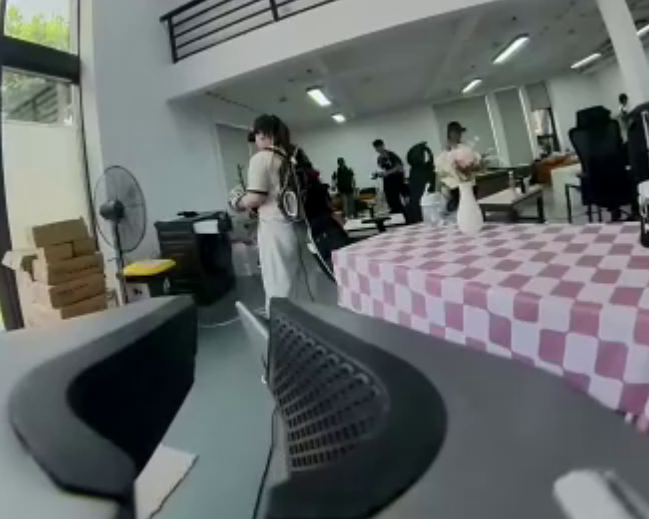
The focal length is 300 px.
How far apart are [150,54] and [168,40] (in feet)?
1.505

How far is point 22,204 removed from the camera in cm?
146.9

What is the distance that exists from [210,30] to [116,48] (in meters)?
1.115

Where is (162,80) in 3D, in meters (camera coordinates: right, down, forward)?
(-1.733, -1.923, 2.537)

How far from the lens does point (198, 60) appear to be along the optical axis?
2462 mm

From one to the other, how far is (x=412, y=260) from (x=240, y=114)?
4.254 m

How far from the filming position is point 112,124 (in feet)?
6.452

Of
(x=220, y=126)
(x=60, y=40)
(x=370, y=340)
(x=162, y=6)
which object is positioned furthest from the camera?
(x=220, y=126)

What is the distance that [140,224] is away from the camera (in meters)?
2.234

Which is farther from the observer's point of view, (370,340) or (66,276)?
(66,276)

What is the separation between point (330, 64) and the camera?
3.242m

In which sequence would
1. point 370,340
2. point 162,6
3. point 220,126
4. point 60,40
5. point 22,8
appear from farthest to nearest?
point 220,126 → point 162,6 → point 60,40 → point 22,8 → point 370,340

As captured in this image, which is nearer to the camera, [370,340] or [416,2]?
[370,340]

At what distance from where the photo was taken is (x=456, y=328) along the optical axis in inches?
35.07

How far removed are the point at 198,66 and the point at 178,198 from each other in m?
1.488

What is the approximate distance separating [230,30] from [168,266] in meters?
2.570

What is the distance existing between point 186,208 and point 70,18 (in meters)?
2.386

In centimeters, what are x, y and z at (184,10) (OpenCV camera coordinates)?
(-148.6, -282.2, 236.2)

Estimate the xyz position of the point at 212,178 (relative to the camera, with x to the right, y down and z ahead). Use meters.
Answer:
(-1.410, -0.997, 3.546)

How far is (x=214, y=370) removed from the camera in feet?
5.877

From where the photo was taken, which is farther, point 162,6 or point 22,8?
point 162,6

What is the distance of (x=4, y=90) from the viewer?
115.0 centimetres

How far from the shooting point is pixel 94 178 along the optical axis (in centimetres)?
195.9
